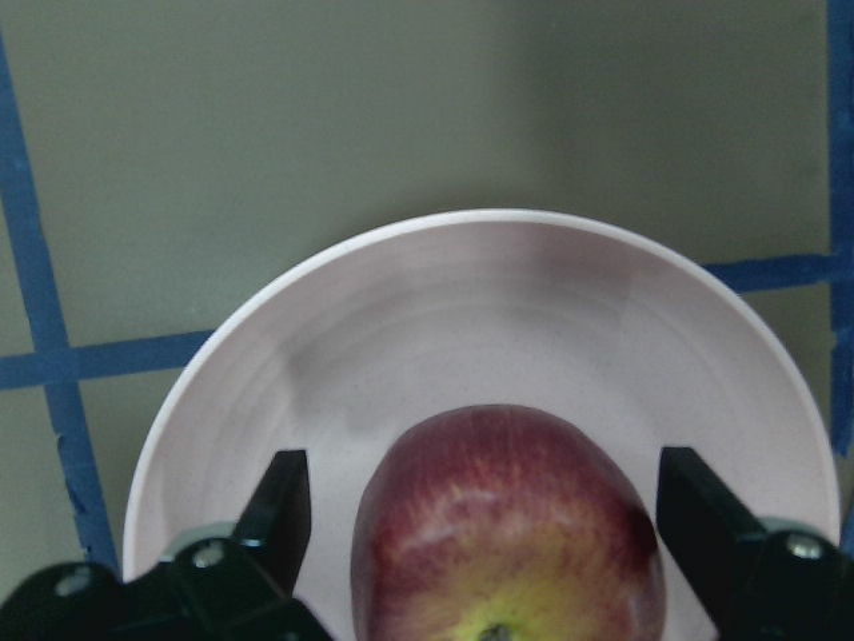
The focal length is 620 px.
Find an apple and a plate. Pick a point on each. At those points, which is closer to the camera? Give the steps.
Apple: at (502, 530), depth ≈ 12.7 cm
Plate: at (565, 314), depth ≈ 17.9 cm
Compare the depths: 12.7 < 17.9
Closer to the camera: apple
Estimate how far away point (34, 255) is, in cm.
17.5
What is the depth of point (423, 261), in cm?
16.4
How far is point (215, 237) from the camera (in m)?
0.178
